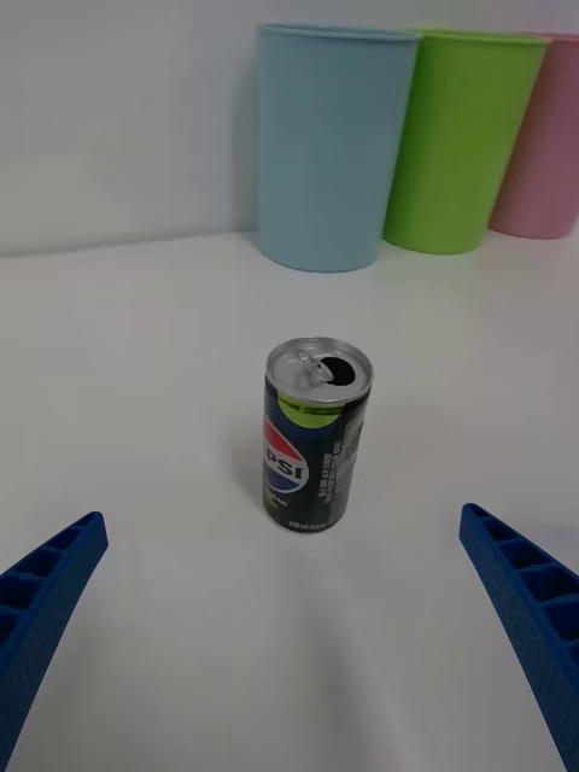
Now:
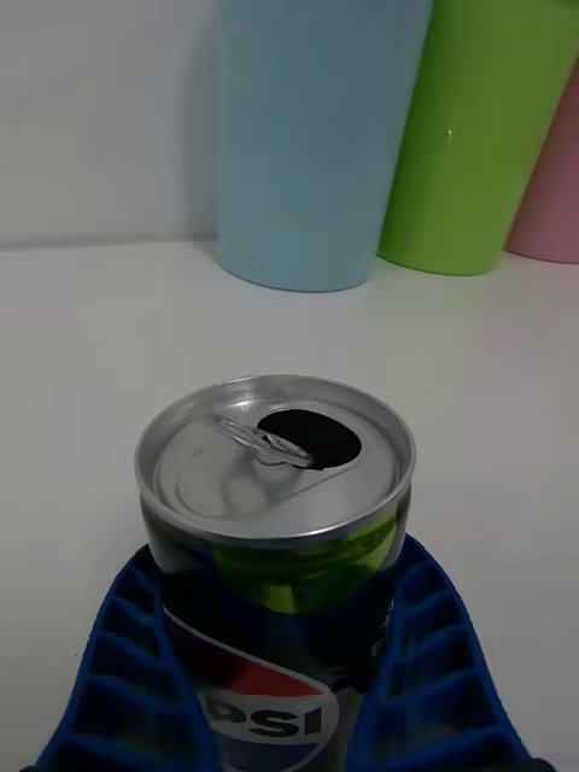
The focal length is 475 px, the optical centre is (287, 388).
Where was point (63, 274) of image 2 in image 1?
[148, 263]
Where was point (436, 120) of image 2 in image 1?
[424, 134]
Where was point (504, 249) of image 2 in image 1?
[489, 227]
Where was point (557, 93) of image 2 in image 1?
[520, 109]
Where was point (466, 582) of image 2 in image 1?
[414, 440]
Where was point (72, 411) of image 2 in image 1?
[179, 356]
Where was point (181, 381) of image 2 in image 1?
[244, 337]
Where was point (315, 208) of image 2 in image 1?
[332, 209]
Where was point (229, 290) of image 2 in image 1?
[270, 271]
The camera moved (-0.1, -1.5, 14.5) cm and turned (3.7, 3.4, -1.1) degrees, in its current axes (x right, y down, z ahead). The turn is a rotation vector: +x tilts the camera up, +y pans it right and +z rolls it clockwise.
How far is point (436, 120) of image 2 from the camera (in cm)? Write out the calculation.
In image 1: (424, 134)
Lens distortion: small
With the camera's turn undone = (424, 134) rotated by (-3.7, -3.4, 1.1) degrees = (395, 178)
Disparity in y = 178 − 120 = 58 px
Pixels from centre = 178 − 388 = -210 px
Depth = (focal length × move down − pixels from centre × move ahead) ÷ disparity = (475 × (-1.5) − (-210) × 14.5) ÷ 58 = (-712.5 − (-3045)) ÷ 58 = 2332.5 ÷ 58 = 40.2 cm
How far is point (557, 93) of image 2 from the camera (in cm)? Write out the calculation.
In image 1: (520, 109)
Lens distortion: small
With the camera's turn undone = (520, 109) rotated by (-3.7, -3.4, 1.1) degrees = (484, 159)
Disparity in x = 484 − 557 = -73 px
Pixels from centre = 484 − 287 = 197 px
Depth = (focal length × move right − pixels from centre × move ahead) ÷ disparity = (475 × (-0.1) − 197 × 14.5) ÷ (-73) = (-47.5 − 2856.5) ÷ (-73) = -2904 ÷ (-73) = 39.8 cm
